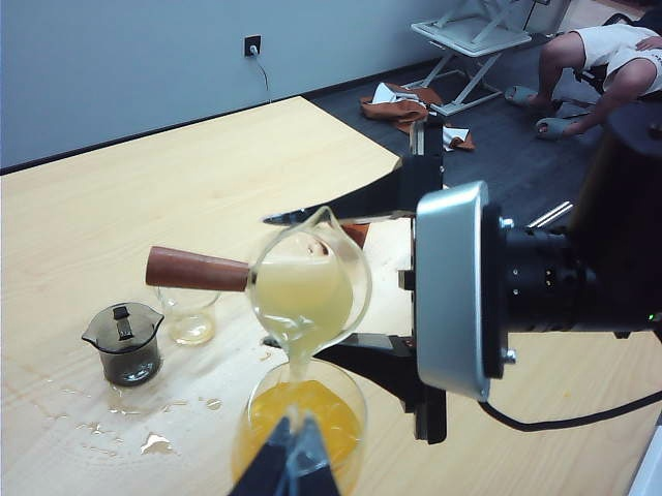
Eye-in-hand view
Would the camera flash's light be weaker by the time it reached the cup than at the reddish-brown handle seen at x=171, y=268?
yes

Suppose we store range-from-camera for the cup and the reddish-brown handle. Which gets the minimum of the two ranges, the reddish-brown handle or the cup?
the reddish-brown handle

